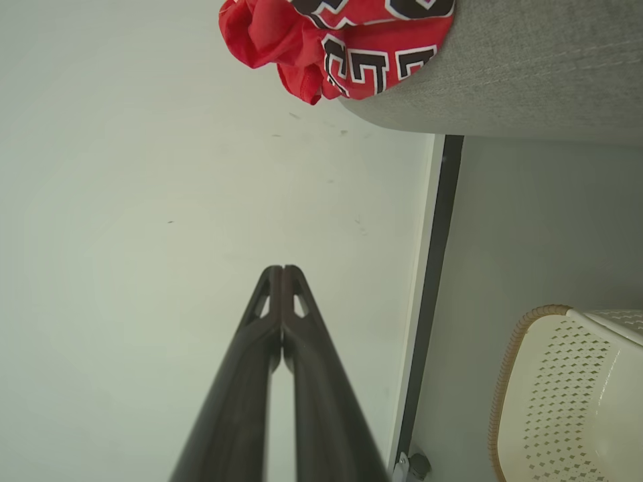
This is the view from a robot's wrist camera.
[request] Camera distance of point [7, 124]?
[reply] 48.8 centimeters
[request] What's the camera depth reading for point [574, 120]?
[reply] 18.8 centimeters
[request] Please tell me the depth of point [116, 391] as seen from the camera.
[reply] 71.0 centimeters
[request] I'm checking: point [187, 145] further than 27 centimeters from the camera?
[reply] yep
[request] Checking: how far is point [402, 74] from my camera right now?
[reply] 22.9 centimeters
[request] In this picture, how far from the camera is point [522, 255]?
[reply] 56.4 centimeters
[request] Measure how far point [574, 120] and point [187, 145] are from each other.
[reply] 53.4 centimeters
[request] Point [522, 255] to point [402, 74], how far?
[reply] 45.5 centimeters
